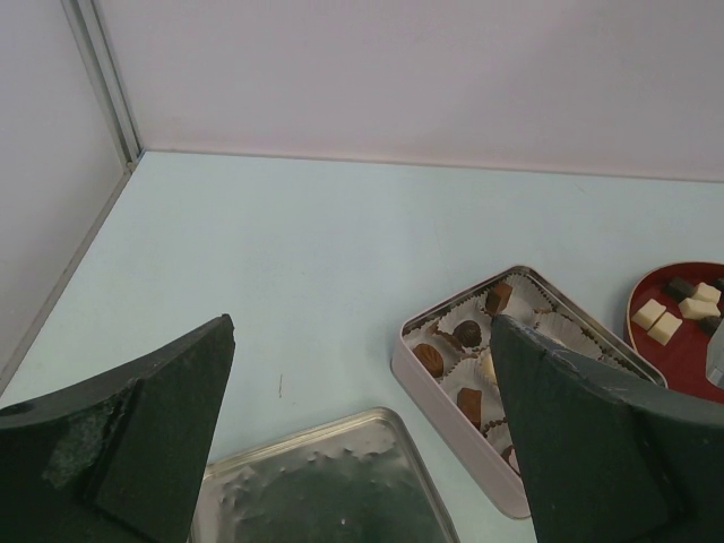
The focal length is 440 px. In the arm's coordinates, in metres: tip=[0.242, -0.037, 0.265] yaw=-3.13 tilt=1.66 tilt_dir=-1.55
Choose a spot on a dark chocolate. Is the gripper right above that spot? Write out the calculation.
Dark chocolate: pixel (499, 296)
Where the gripper would land: (340, 537)
Error right in the image ≈ 0.158 m
Error up in the image ≈ 0.215 m
Image right, in the arm's axes = (cos(yaw), sin(yaw)) = (cos(-3.13), sin(-3.13)) = (-1.000, -0.012)
Image up, in the arm's axes = (-sin(yaw), cos(yaw)) = (0.012, -1.000)
Move = error right × image right + error up × image up = 0.158 × (-1.000, -0.012) + 0.215 × (0.012, -1.000) = (-0.155, -0.217) m
Goal = tip + move = (0.242, -0.037) + (-0.155, -0.217) = (0.087, -0.254) m
Length of the move = √((-0.155)² + (-0.217)²) = 0.267 m
Lined up (within 0.02 m)? 0.267 ≥ 0.02, so no
